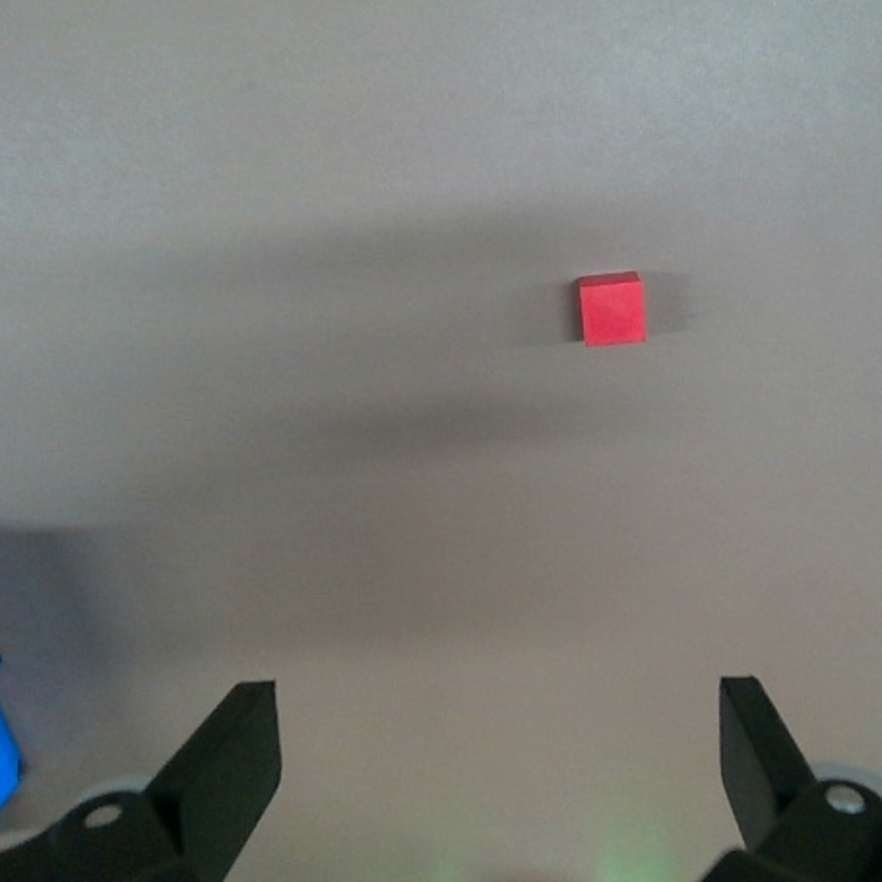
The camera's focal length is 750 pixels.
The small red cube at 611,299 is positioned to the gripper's right.
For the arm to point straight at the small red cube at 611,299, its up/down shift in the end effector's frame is 3.8 inches up.
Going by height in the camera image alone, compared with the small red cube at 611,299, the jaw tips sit lower.
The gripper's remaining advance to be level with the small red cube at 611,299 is 10.9 inches.
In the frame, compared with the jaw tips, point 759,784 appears lower.
